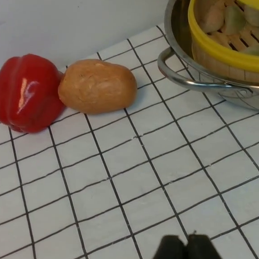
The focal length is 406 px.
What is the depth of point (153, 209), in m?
0.41
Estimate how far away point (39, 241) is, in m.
0.41
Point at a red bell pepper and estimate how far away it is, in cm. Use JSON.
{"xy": [25, 92], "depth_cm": 46.2}
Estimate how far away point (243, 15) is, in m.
0.49
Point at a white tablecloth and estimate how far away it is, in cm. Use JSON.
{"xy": [245, 178], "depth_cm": 41.0}
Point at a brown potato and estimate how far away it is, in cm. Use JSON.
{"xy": [97, 86], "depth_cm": 45.7}
